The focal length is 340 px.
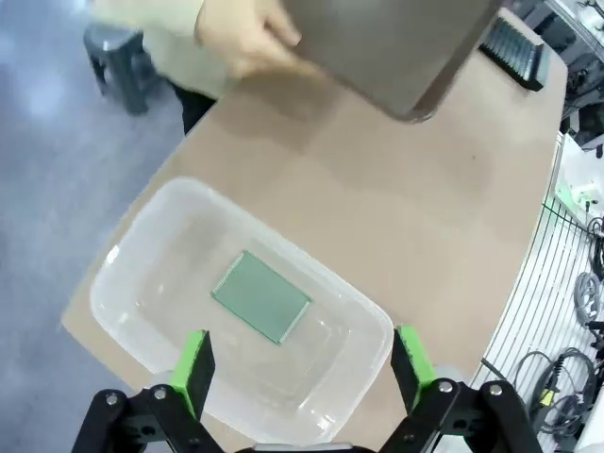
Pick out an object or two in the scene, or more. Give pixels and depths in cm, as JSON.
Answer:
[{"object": "PCB", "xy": [261, 295], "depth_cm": 46.2}]

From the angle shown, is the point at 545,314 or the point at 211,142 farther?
the point at 545,314

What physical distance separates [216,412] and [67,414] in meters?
1.290

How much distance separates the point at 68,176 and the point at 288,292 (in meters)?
1.299

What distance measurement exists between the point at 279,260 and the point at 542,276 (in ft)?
2.171

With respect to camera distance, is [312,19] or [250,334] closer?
[312,19]

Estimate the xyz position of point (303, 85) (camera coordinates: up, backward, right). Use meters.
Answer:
(0.241, -0.530, 0.003)

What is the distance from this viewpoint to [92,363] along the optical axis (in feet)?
3.678

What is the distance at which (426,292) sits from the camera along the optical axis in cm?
49.5

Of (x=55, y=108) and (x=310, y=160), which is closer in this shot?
(x=310, y=160)

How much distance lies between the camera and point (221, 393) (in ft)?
1.375

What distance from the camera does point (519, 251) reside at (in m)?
0.537

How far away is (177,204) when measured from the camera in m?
0.399

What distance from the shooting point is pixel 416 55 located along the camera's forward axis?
36.8 centimetres

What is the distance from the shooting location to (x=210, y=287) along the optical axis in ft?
1.493

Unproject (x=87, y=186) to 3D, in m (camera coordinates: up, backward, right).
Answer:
(0.191, -1.241, -0.909)

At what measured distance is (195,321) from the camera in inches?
17.46

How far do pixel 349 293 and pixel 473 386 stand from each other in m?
0.454
